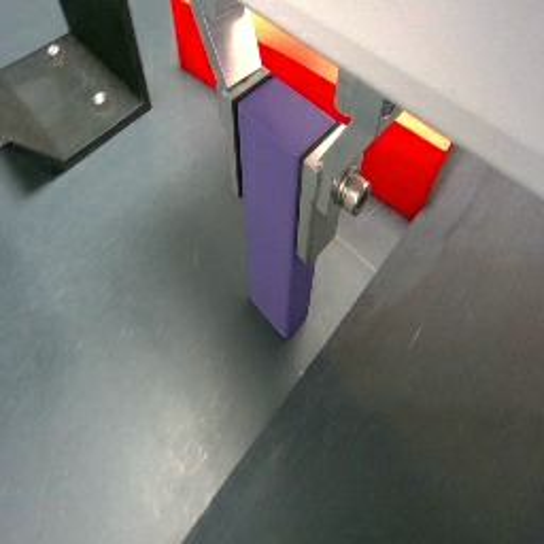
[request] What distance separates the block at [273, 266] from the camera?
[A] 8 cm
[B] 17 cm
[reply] B
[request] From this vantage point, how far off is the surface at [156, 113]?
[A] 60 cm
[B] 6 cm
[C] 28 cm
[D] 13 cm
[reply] C
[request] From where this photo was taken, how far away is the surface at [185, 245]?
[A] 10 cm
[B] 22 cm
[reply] B
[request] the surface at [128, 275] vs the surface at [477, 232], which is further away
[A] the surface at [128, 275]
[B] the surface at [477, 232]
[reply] A
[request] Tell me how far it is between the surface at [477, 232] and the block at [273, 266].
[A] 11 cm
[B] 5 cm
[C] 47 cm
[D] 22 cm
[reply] A
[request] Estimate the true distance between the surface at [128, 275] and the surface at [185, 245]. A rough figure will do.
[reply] 4 cm.
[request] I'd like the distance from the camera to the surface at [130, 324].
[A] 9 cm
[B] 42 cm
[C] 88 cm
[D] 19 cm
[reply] D
